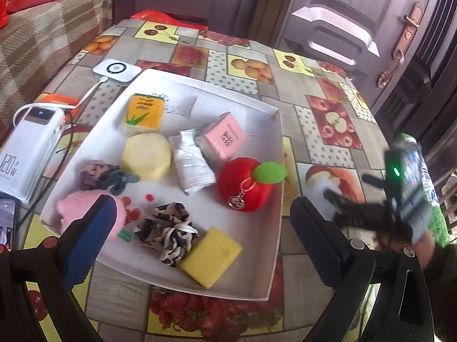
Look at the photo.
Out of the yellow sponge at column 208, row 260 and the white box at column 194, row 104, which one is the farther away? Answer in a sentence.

Between the yellow sponge at column 208, row 260 and the white box at column 194, row 104, the one lying at greater depth is the white box.

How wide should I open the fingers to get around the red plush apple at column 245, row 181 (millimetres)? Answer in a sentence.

A grasp on the red plush apple at column 245, row 181 requires a jaw opening of about 67 millimetres.

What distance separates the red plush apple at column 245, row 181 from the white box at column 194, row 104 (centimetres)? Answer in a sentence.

The distance from the red plush apple at column 245, row 181 to the white box at column 194, row 104 is 16.8 centimetres.

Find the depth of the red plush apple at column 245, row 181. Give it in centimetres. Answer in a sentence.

The red plush apple at column 245, row 181 sits 24.4 centimetres from the camera.

